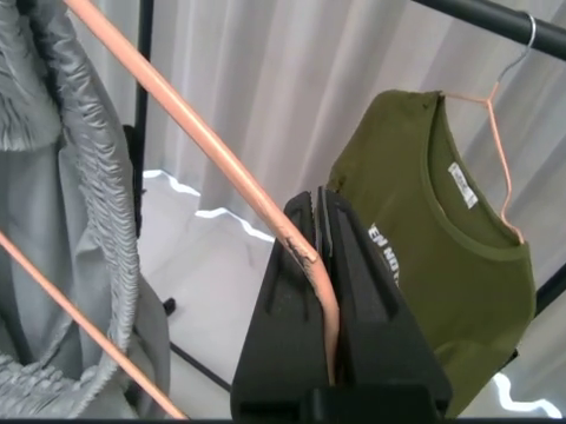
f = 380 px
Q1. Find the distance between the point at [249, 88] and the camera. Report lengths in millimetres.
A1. around 1429 mm

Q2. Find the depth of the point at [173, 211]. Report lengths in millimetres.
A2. around 1726 mm

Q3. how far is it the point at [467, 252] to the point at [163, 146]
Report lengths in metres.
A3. around 1.609 m

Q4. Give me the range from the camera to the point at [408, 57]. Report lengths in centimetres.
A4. around 108.8 cm

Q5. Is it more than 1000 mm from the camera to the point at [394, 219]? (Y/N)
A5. N

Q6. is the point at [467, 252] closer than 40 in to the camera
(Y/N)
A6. Y

